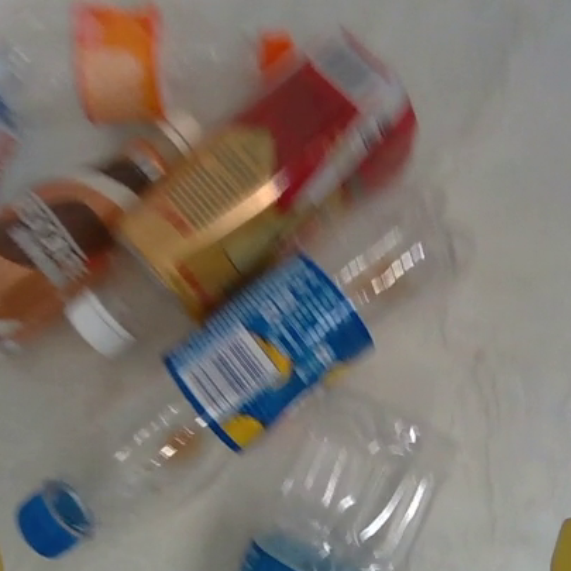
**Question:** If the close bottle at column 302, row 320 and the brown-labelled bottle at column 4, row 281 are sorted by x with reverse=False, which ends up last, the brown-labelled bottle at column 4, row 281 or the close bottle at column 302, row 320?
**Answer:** the close bottle

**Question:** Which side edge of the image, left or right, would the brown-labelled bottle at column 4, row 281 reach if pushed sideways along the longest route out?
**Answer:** right

